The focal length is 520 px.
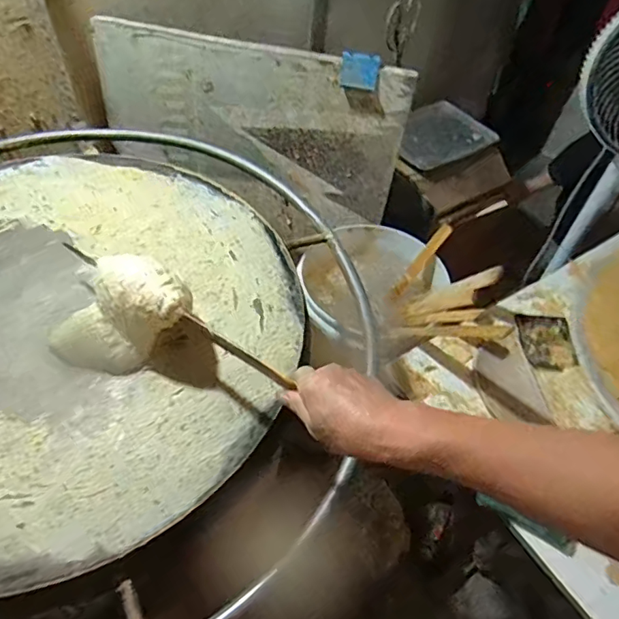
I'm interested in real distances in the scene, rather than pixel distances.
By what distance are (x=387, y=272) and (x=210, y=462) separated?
654 mm

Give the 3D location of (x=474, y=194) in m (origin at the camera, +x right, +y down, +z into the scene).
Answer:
(0.474, -0.330, 1.510)

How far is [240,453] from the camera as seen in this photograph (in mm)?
550

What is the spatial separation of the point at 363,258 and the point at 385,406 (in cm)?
70.1

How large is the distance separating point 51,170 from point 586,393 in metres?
0.923

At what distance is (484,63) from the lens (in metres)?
1.827

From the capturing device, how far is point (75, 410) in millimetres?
567

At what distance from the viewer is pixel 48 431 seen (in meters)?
0.551

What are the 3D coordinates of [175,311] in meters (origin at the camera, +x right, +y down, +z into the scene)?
(-0.142, 0.002, 0.550)

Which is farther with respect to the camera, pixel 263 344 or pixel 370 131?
pixel 370 131

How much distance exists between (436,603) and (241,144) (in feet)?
3.676

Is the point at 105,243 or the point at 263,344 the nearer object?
the point at 263,344

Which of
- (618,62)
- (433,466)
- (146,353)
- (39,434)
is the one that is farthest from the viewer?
(618,62)

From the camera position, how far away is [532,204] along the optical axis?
2181 millimetres

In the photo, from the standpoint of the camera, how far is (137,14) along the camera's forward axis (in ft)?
3.322

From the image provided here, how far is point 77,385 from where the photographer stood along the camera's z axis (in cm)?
58.5

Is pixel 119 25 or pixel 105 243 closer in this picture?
pixel 105 243

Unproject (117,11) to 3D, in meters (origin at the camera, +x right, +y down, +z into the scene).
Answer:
(-0.363, -0.562, 0.982)

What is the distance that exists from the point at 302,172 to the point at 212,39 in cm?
30.2

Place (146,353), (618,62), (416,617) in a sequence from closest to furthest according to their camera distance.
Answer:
1. (146,353)
2. (618,62)
3. (416,617)

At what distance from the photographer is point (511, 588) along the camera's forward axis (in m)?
1.237

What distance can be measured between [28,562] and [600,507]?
47.0 cm

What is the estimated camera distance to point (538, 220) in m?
2.193
